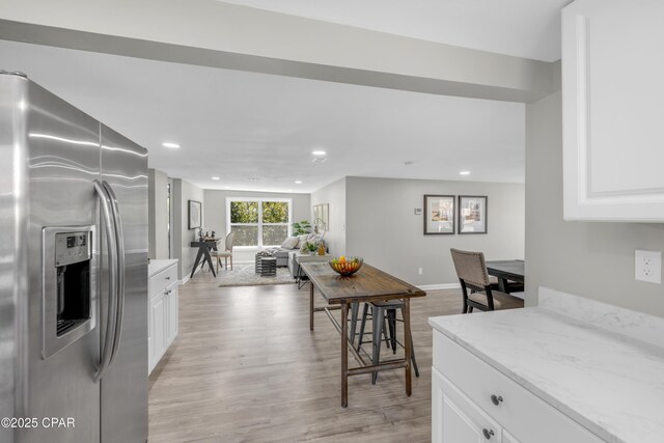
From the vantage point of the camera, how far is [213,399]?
7.25 ft

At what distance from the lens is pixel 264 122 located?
2.48 meters

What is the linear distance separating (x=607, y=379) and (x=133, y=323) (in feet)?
6.09

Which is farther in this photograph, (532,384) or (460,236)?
(460,236)

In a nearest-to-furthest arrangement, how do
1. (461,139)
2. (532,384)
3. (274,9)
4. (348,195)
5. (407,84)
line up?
(532,384), (274,9), (407,84), (461,139), (348,195)

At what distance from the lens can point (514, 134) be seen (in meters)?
2.77

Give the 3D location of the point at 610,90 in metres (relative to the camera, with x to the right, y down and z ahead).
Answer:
(0.95, -0.45, 1.00)

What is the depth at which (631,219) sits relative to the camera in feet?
3.09

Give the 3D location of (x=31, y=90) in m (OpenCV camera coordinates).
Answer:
(-0.80, -0.35, 0.78)

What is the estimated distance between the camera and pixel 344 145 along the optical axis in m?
3.21

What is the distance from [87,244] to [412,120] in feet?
7.45

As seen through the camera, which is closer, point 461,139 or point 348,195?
point 461,139

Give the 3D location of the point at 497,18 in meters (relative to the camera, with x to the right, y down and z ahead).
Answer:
(0.68, -0.83, 1.20)

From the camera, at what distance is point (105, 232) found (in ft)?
3.40

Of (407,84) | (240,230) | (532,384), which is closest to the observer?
(532,384)

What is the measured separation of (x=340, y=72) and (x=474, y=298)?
285 centimetres

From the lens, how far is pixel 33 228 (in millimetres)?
778

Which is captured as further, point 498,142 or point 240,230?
point 240,230

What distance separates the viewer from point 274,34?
3.86 ft

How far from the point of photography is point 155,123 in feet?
8.20

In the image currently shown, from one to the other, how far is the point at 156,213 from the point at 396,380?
434 centimetres

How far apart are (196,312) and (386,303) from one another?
301 cm

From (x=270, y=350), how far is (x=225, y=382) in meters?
0.64
